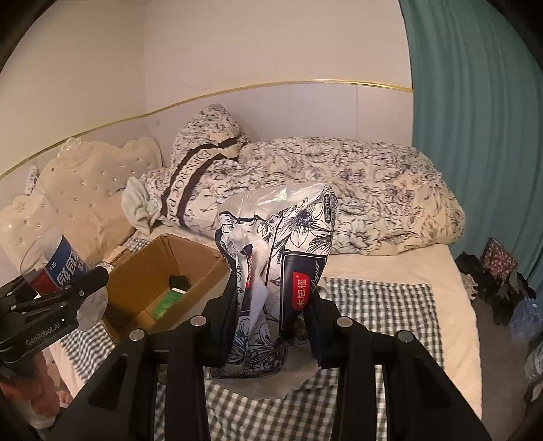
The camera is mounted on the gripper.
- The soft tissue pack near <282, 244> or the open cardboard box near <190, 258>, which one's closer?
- the soft tissue pack
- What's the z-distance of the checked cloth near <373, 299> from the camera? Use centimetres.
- approximately 42.5 cm
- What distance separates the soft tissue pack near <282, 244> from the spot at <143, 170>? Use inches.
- approximately 72.2 in
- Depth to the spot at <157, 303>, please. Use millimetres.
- approximately 473 mm
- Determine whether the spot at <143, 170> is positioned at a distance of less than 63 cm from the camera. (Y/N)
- N
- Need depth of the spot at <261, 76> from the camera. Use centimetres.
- approximately 105.0 cm
